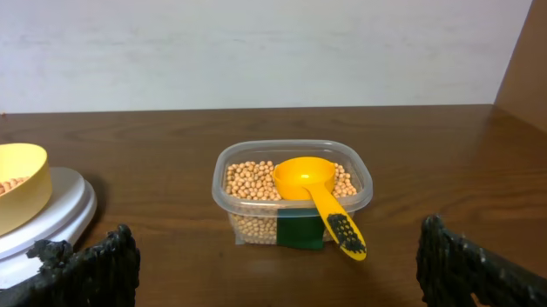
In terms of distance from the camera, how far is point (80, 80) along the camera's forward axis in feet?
1.843

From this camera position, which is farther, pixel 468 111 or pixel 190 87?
pixel 468 111

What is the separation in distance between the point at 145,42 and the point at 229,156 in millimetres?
357

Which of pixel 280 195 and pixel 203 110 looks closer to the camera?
pixel 280 195

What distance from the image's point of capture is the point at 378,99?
63.6 centimetres

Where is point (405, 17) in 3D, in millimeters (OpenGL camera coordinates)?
(258, 266, -551)

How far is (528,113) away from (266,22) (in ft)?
1.866

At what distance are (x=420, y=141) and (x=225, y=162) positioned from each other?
373 millimetres

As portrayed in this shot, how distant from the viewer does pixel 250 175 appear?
0.323 m

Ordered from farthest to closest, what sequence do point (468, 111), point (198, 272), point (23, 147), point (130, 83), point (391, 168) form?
point (468, 111) → point (130, 83) → point (391, 168) → point (23, 147) → point (198, 272)

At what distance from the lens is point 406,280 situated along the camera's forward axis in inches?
10.75

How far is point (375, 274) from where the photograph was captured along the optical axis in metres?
0.279

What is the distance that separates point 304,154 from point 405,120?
0.338 metres

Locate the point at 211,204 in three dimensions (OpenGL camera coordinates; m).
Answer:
(-0.080, -0.066, -0.361)

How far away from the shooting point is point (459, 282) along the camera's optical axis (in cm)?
6.9

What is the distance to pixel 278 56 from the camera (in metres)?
0.569

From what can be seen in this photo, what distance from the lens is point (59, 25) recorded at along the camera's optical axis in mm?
507

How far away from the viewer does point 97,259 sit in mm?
78

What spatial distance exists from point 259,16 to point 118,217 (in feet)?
1.367

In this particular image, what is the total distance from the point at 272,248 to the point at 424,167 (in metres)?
0.284

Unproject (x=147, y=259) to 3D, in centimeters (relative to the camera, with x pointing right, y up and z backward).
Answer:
(-13.1, -11.0, -29.1)

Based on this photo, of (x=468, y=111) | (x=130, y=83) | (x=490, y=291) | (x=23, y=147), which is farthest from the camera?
(x=468, y=111)

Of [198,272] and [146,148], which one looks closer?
[198,272]
